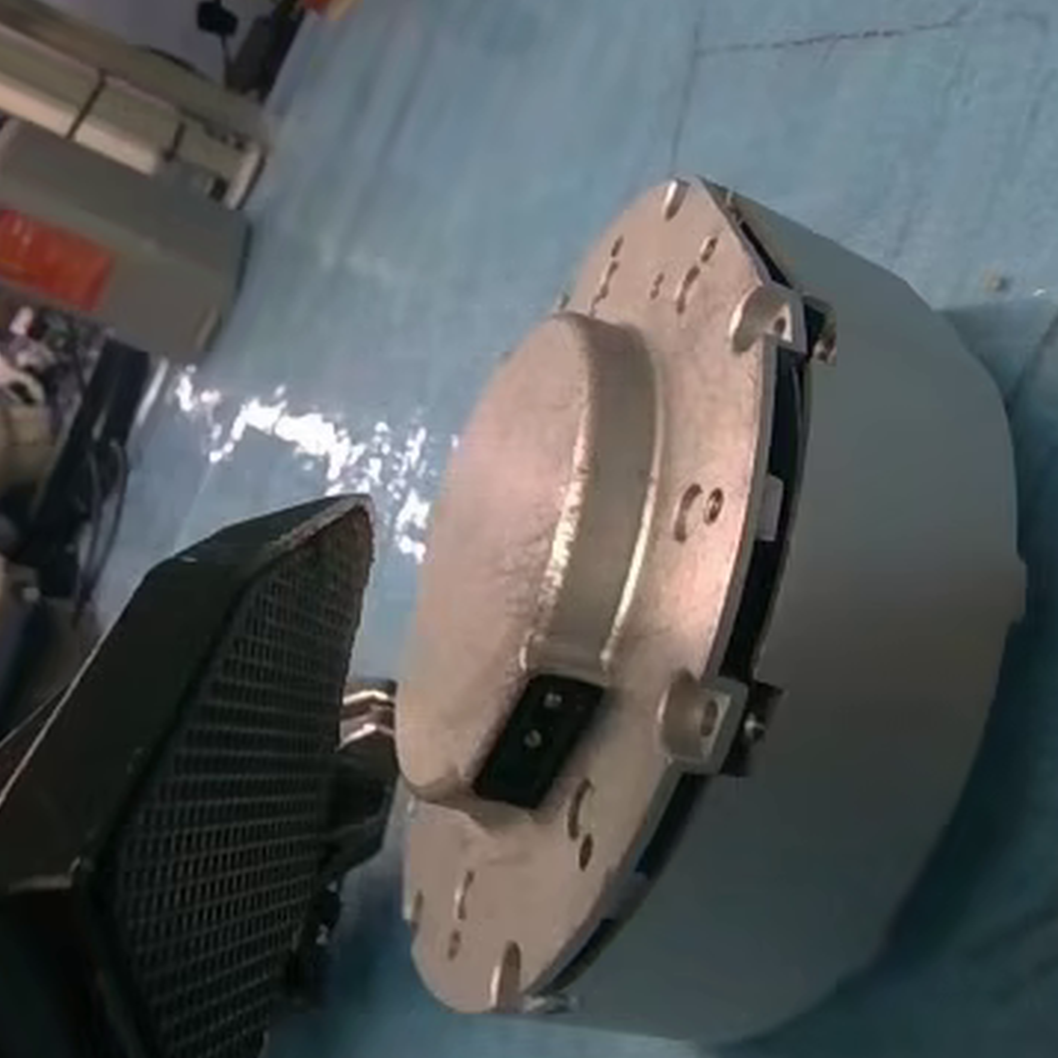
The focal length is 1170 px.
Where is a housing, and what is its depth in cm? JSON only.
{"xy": [882, 580], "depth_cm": 10.1}
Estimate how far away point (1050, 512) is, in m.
0.125
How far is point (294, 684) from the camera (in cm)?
8.7
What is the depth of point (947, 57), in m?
0.174
